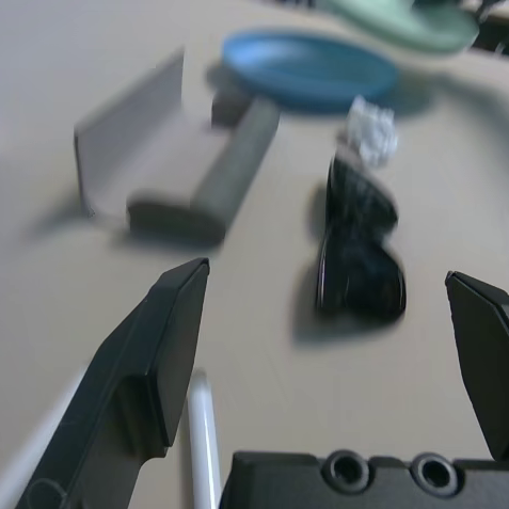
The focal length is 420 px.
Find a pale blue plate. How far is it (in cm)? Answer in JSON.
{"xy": [309, 72], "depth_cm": 47.5}
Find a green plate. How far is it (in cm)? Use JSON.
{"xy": [440, 29], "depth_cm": 45.4}
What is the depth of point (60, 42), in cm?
46.4
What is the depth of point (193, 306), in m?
0.110
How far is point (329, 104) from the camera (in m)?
0.411
